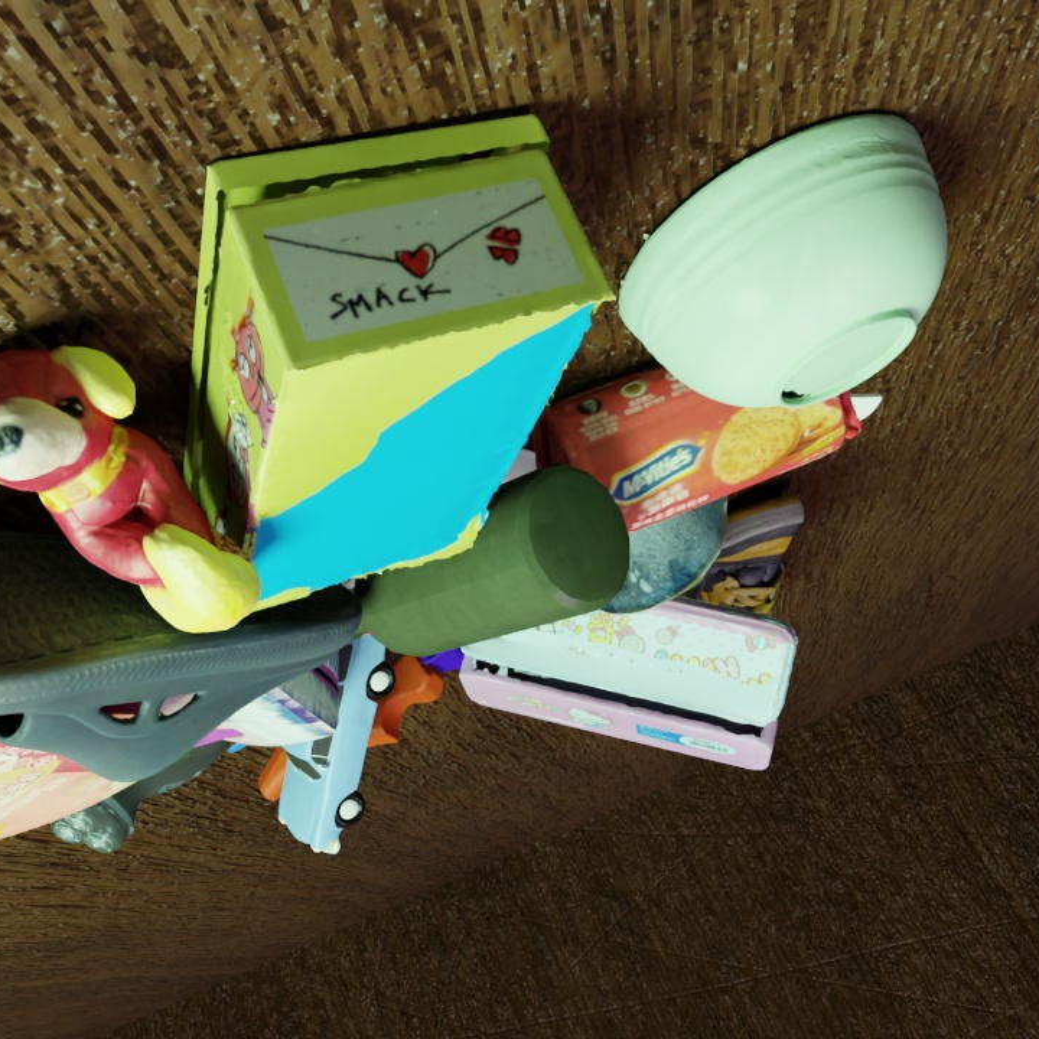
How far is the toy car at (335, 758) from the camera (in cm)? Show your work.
Edge pixels: (363, 635), (316, 852)
Real size ≈ 14.0 cm
Size in the image = √((363 − 316)² + (852 − 635)²) = 222 px
Focal length ≈ 1320 px
Depth = focal length × real size / size in the image = 1320 × 14.0 / 222 = 83.2 cm
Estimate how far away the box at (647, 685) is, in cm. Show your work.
Edge pixels: (462, 651), (777, 725)
Real size ≈ 21.1 cm
Size in the image = √((777 − 462)² + (725 − 651)²) = 324 px
Depth = focal length × real size / size in the image = 1320 × 21.1 / 324 = 86.0 cm
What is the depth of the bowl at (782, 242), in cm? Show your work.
Edge pixels: (625, 273), (944, 273)
Real size ≈ 14.2 cm
Size in the image = 944 − 625 = 319 px
Depth = focal length × real size / size in the image = 1320 × 14.2 / 319 = 58.8 cm
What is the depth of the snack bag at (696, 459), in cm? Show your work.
Edge pixels: (533, 446), (862, 399)
Real size ≈ 17.2 cm
Size in the image = √((862 − 533)² + (446 − 399)²) = 332 px
Depth = focal length × real size / size in the image = 1320 × 17.2 / 332 = 68.4 cm
